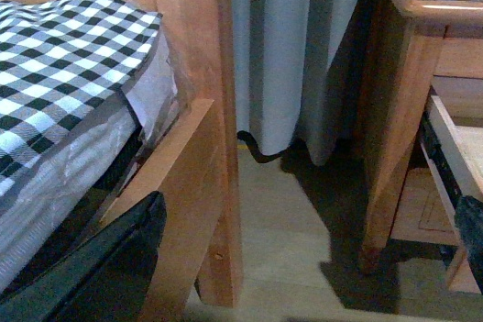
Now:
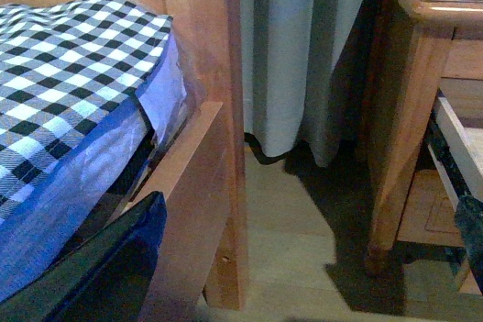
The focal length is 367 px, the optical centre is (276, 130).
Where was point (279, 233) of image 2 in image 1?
[275, 231]
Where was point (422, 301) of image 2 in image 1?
[415, 299]
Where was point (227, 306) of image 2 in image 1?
[220, 304]
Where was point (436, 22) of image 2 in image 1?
[428, 20]
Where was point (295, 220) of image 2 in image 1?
[290, 218]
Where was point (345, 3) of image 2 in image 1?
[340, 1]
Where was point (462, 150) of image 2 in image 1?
[453, 148]
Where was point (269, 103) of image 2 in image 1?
[266, 101]
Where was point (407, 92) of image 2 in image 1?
[399, 90]
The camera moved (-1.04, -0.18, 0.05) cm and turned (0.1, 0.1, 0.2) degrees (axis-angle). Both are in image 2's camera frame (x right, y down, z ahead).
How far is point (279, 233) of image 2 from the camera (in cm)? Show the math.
Same point in image 1: (275, 231)
Lens distortion: small
With the camera's turn undone = (275, 231) rotated by (-0.1, -0.1, -0.2) degrees = (275, 232)
Shift in x = 275 - 279 = -4 px, too small to triangulate
Estimated depth ~ 74.9 cm
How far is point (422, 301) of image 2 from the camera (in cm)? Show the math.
Same point in image 1: (415, 299)
Lens distortion: small
With the camera's turn undone = (415, 299) rotated by (-0.1, -0.1, -0.2) degrees = (415, 299)
Shift in x = 415 - 422 = -7 px, too small to triangulate
Estimated depth ~ 62.3 cm
